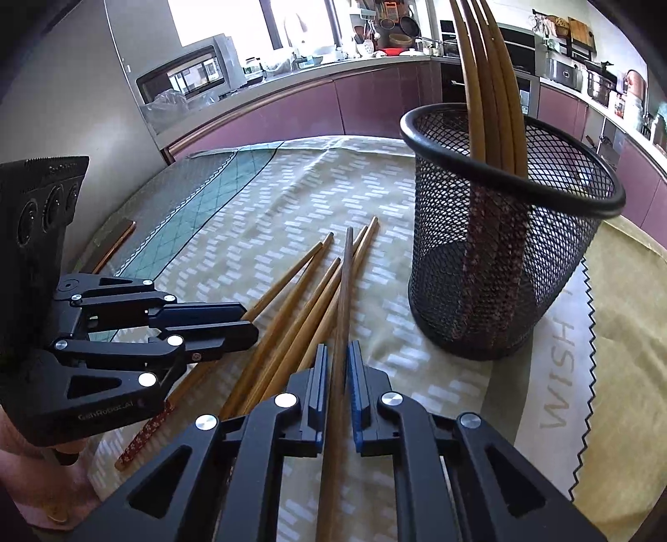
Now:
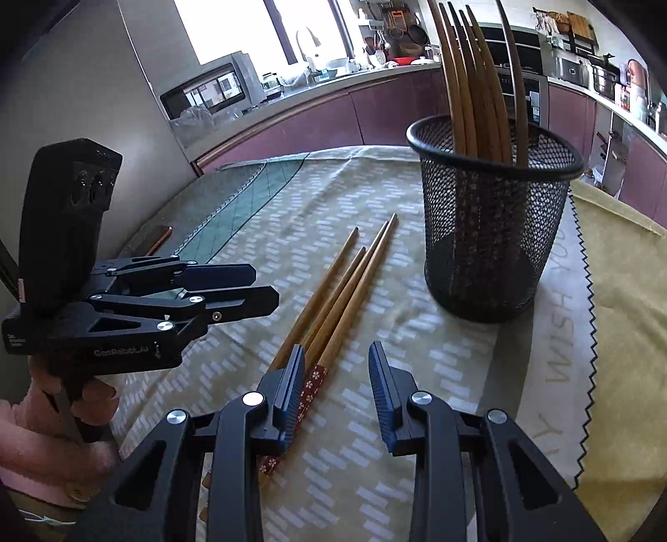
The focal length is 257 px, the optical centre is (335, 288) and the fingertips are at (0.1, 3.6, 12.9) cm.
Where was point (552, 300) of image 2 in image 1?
[553, 332]
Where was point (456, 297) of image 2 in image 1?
[447, 328]
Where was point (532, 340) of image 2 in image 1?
[529, 381]
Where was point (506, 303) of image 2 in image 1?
[504, 338]
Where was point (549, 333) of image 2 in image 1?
[548, 371]
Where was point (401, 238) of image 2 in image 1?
[381, 248]
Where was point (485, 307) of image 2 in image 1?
[479, 343]
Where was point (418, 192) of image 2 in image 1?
[403, 191]
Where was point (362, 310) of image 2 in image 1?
[333, 339]
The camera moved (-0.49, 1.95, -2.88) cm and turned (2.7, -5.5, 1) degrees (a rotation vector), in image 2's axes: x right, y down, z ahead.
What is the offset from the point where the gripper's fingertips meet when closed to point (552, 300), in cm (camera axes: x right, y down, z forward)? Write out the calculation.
Match in image 1: (553, 332)
Lens distortion: significant, but it mostly cancels in the depth
Without the rotation = (553, 332) rotated by (-2.7, 5.5, -1) degrees = (603, 345)
Shift in x = 603 − 552 = 51 px
Pixels from centre = 603 − 335 = 268 px
Depth = (focal length × move right − pixels from centre × move ahead) ÷ shift = (257 × (-0.49) − 268 × (-2.88)) ÷ 51 = (-125.93 − (-771.84)) ÷ 51 = 645.91 ÷ 51 = 12.7 cm
Right of the camera ≈ 14.8 cm
Down from the camera ≈ 0.8 cm
Offset = (right, down, depth) − fingertips = (14.8, 0.8, 12.7) − (0.1, 3.6, 12.9) = (14.7, -2.8, -0.2) cm
Between the fingers? no
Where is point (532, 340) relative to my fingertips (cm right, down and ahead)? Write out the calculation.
Match in image 1: (529, 381)
Lens distortion: too large to triangulate
Estimated depth ≈ 11.4 cm
Right of the camera ≈ 11.4 cm
Down from the camera ≈ 3.0 cm
Offset = (right, down, depth) − fingertips = (11.4, 3.0, 11.4) − (0.1, 3.6, 12.9) = (11.3, -0.6, -1.5) cm
Between the fingers? no
